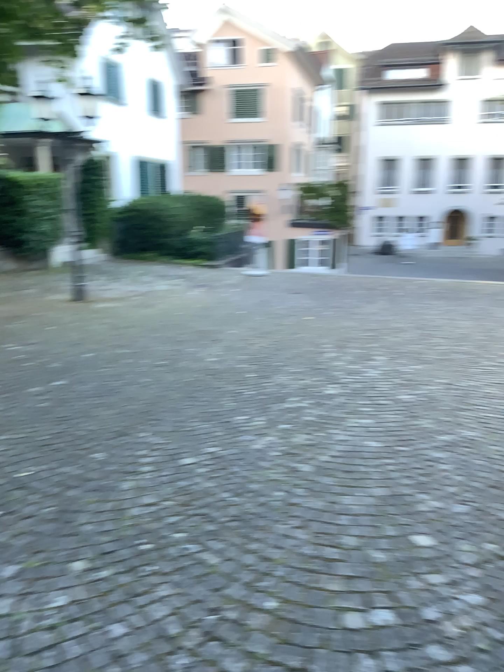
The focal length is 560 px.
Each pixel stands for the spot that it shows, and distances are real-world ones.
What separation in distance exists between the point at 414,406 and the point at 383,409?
11.3 inches

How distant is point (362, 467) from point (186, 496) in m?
1.07

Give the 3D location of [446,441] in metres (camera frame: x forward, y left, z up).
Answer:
(3.79, -1.32, -0.76)

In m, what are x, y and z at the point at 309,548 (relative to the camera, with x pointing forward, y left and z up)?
(2.41, -0.25, -0.94)

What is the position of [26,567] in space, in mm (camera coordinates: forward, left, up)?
(2260, 904, -959)

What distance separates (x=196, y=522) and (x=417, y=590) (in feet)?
3.31

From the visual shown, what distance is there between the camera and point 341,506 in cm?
281

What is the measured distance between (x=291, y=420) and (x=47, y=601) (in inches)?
93.1

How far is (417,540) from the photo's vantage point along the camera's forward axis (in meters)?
2.50

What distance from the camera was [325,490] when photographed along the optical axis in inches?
117

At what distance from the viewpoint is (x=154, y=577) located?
7.18 feet

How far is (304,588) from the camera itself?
2.14 meters

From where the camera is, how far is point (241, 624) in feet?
6.34

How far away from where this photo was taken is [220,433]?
384 cm

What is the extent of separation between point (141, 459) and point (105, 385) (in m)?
1.66

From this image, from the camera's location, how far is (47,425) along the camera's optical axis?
3.90 m

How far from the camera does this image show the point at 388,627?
1.94 m

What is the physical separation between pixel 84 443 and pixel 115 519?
1062 millimetres
